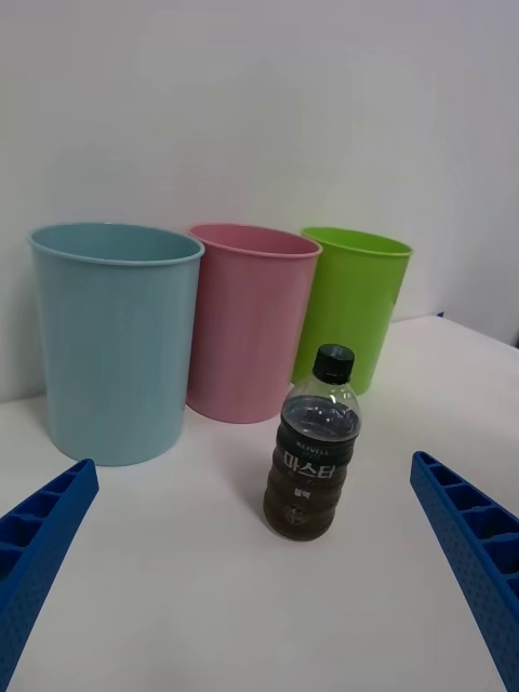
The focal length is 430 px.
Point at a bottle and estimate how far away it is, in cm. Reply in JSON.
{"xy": [313, 456], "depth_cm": 34.6}
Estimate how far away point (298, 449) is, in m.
0.348
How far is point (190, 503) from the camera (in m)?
0.417
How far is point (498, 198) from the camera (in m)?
1.002
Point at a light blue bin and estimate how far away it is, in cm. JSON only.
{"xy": [114, 338], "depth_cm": 38.4}
